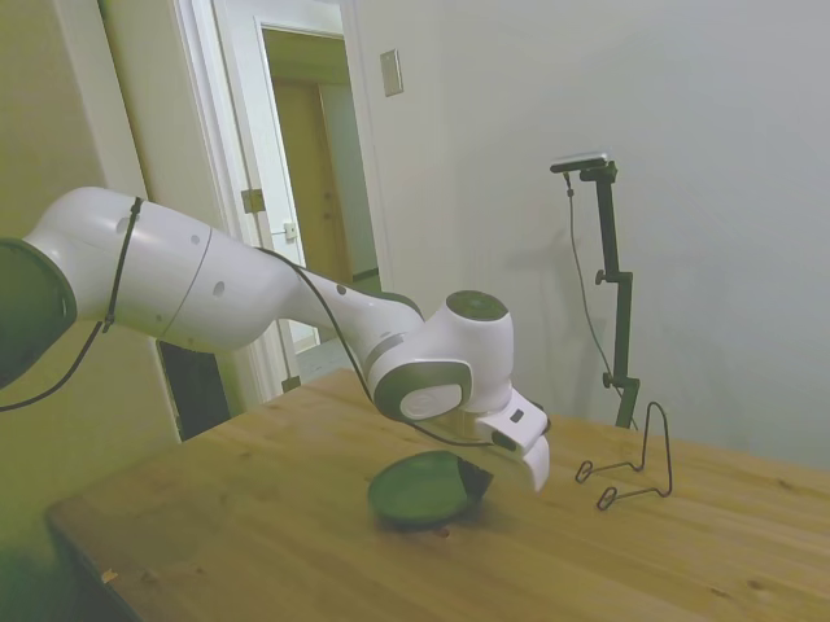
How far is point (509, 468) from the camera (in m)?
0.648
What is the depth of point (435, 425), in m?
0.706
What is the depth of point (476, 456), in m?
0.679
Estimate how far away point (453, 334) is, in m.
0.546
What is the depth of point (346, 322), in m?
0.619
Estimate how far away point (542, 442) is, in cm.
62.7
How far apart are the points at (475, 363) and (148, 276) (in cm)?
33.1
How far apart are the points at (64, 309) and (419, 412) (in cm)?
33.9
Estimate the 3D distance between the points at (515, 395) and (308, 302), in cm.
28.1
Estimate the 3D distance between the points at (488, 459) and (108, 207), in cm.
51.0
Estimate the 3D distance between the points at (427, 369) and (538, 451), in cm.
19.2
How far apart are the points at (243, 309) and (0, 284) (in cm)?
16.2
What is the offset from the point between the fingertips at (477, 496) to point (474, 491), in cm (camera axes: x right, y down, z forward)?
-0.7, -1.2, -1.3
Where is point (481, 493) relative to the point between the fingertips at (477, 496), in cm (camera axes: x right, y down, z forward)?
0.2, -1.7, -3.1
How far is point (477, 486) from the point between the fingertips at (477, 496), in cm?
4.3
